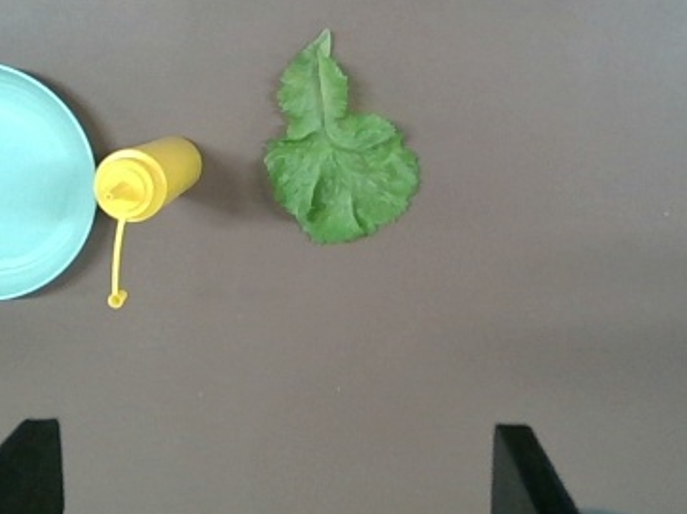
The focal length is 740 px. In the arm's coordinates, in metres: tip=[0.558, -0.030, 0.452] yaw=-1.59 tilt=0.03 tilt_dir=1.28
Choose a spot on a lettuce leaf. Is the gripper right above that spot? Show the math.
Lettuce leaf: pixel (340, 162)
Going straight down, the gripper lands at: (329, 188)
Offset right in the image: about 0.009 m
Offset up in the image: about 0.021 m
Image right, in the arm's axes = (cos(yaw), sin(yaw)) = (cos(-1.59), sin(-1.59)) = (-0.019, -1.000)
Image up, in the arm's axes = (-sin(yaw), cos(yaw)) = (1.000, -0.019)
Move = offset right * image right + offset up * image up = 0.009 * (-0.019, -1.000) + 0.021 * (1.000, -0.019) = (0.021, -0.009) m
Goal = tip + move = (0.558, -0.030) + (0.021, -0.009) = (0.579, -0.039) m
Distance to move = sqrt(0.021^2 + (-0.009)^2) = 0.023 m
Lined up (within 0.02 m)? 0.023 >= 0.02, so no
